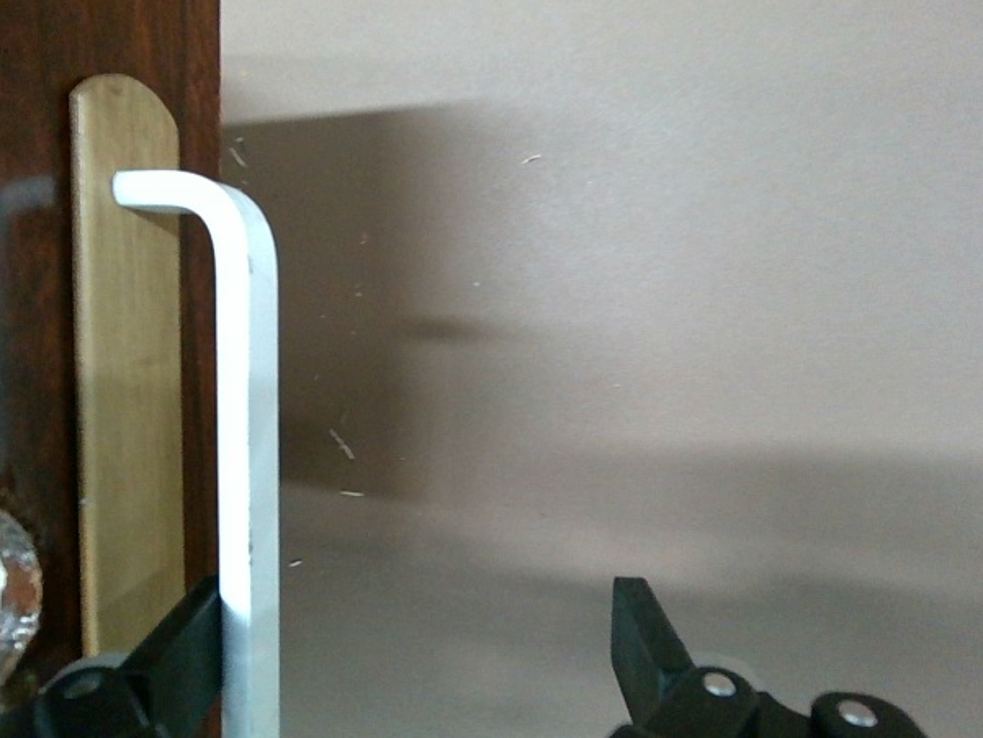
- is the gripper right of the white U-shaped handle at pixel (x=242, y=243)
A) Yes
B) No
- A
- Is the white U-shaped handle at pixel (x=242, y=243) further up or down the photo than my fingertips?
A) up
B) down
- A
